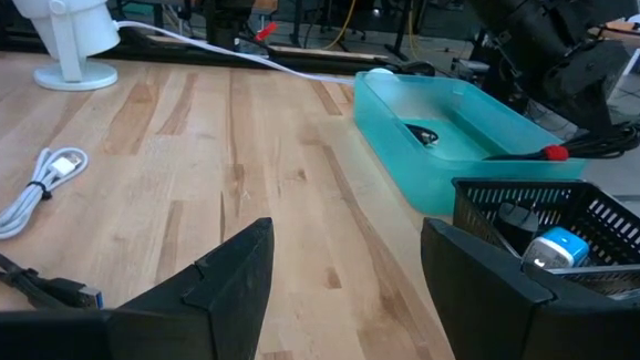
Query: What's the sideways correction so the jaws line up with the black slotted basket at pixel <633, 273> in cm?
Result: Estimate: 21.4 cm right.
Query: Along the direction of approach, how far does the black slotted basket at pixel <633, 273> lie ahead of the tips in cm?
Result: Roughly 11.9 cm.
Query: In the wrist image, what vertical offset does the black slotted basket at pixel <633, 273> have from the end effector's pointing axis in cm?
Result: About 10.0 cm down.
